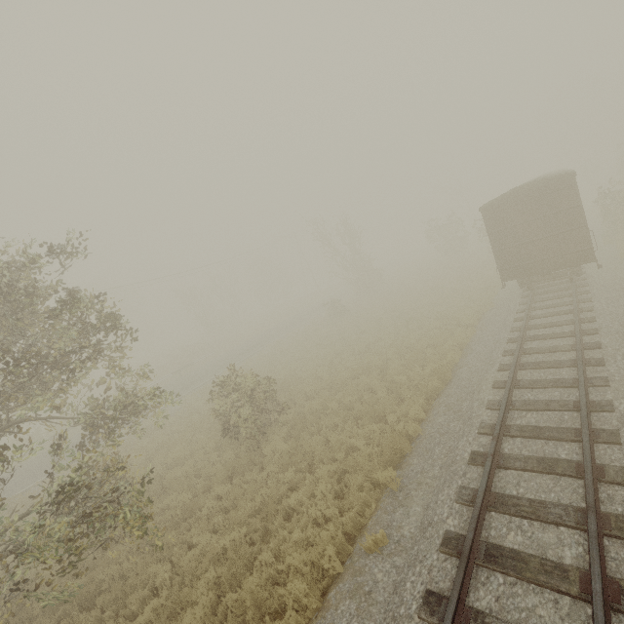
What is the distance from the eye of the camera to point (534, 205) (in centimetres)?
1310

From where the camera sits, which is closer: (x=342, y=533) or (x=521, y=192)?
(x=342, y=533)

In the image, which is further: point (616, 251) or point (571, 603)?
point (616, 251)

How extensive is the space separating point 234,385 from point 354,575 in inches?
317

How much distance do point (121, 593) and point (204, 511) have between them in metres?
2.37

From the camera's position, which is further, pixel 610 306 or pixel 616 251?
pixel 616 251

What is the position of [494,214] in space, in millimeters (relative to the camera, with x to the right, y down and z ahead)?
(8221, -4407, 14031)

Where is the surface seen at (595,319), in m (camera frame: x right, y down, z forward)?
(9.48, 0.24, 10.45)

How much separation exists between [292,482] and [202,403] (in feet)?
41.7

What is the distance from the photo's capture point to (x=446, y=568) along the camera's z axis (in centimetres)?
494

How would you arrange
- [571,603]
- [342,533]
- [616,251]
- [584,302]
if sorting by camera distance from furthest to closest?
[616,251] → [584,302] → [342,533] → [571,603]

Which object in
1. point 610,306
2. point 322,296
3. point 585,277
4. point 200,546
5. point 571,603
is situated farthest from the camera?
point 322,296

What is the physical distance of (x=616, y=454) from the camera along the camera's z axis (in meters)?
5.68

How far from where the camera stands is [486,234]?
2394 cm

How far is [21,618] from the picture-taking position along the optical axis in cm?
794

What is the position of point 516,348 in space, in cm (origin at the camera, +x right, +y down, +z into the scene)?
(668, 120, 1021)

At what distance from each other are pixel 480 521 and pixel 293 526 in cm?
422
